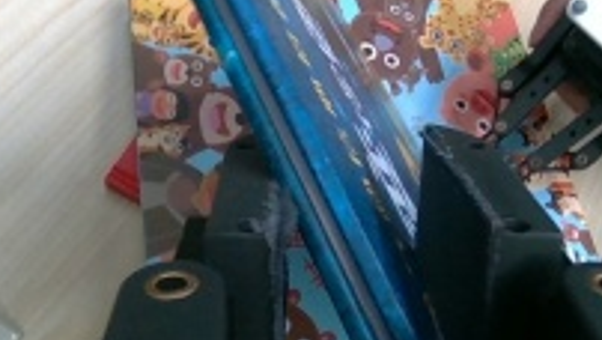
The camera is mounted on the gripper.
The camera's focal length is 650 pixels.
<question>Compute the depth of the spot at (210,320) in camera coordinates. [inches]</question>
<answer>2.5</answer>
<question>How far from the camera would you say the spot at (174,204) is, in inches?</question>
<answer>12.6</answer>
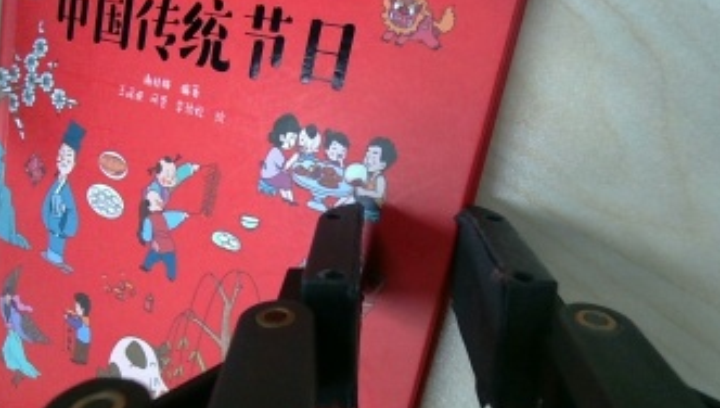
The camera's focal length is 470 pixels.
<question>Compute the depth of the spot at (517,259) in camera coordinates. [inches]</question>
<answer>2.9</answer>
<question>How far from the camera would you say the red cover near (207,163) is, in inches?</question>
<answer>4.8</answer>
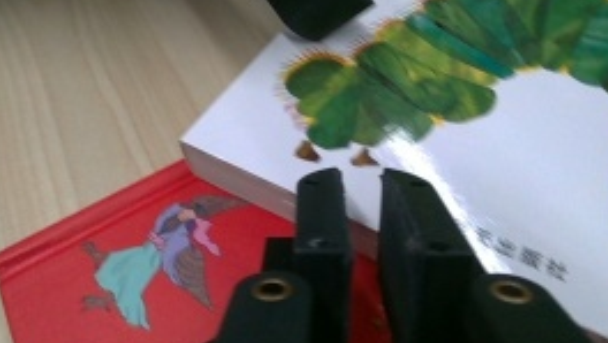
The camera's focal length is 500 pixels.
<question>Compute the depth of the spot at (81,56) in camera coordinates. [inches]</question>
<answer>7.7</answer>
<question>How far from the camera would you say the white book near (560,139) is, in inches?</question>
<answer>4.9</answer>
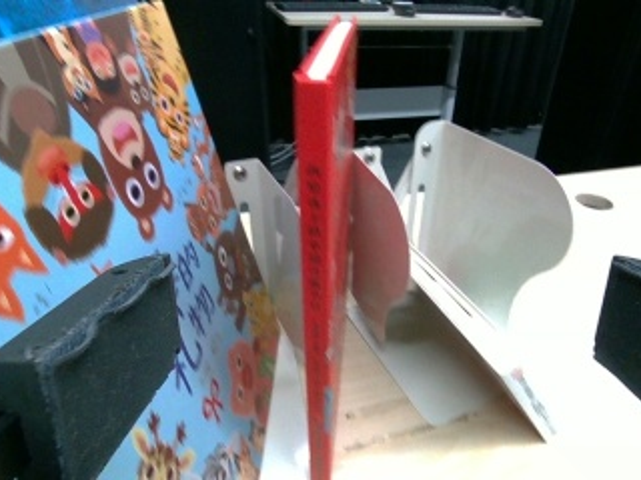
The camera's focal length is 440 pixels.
<question>Compute the depth of the spot at (137,451) in camera coordinates. [inches]</question>
<answer>6.2</answer>
<question>How far from the camera would you say the spot at (175,149) is, in inches?</question>
<answer>9.1</answer>
